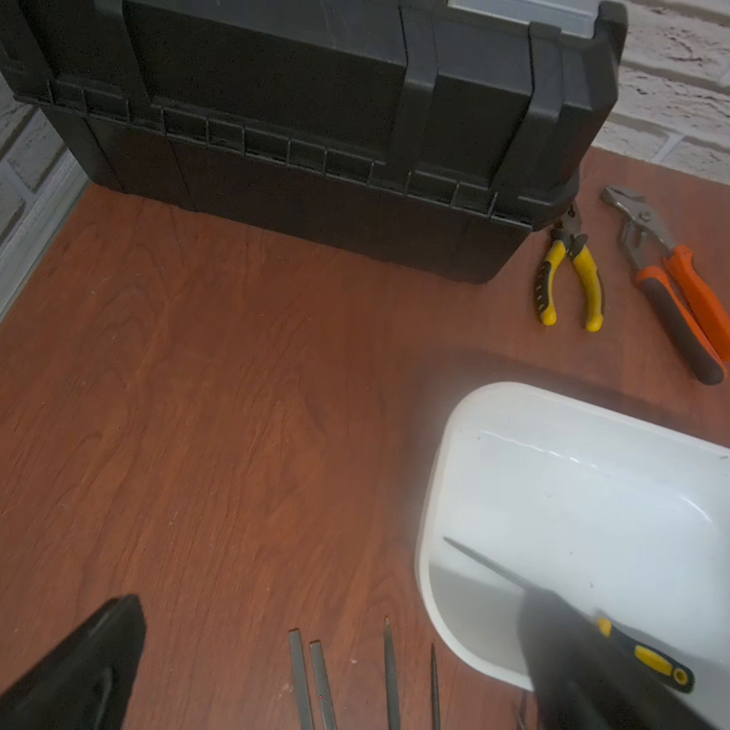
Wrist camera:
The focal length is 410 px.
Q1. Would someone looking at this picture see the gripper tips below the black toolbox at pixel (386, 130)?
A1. yes

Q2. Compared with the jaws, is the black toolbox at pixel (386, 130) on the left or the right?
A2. right

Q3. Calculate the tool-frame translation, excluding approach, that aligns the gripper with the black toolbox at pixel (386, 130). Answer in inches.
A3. right 1.3, then up 4.0

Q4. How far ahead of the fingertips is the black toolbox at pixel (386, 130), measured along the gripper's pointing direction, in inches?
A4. 9.4

